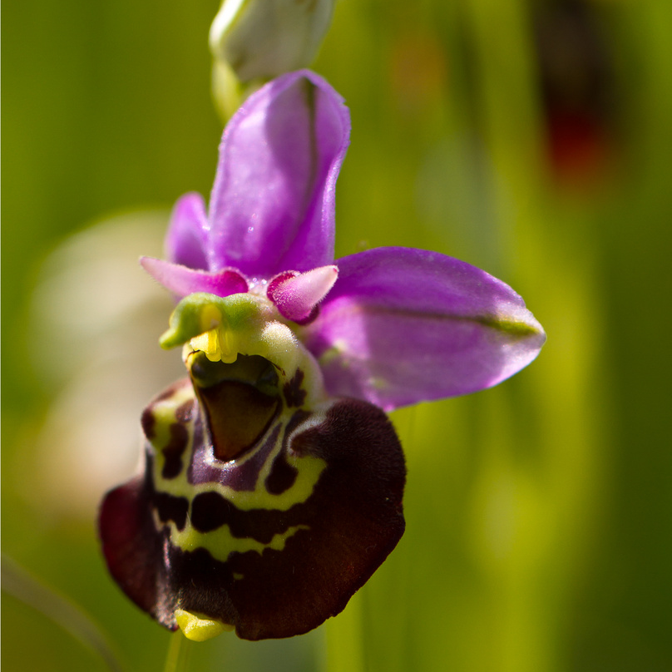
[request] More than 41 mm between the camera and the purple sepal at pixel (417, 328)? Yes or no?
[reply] yes
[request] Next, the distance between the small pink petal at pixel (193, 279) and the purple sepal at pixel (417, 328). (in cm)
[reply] approximately 1.2 cm
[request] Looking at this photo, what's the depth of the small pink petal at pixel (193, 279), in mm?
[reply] approximately 78 mm
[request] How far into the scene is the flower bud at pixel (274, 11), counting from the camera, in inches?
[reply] approximately 3.1 in
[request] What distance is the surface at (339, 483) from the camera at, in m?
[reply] approximately 0.074 m
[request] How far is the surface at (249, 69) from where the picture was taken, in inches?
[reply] approximately 3.2 in
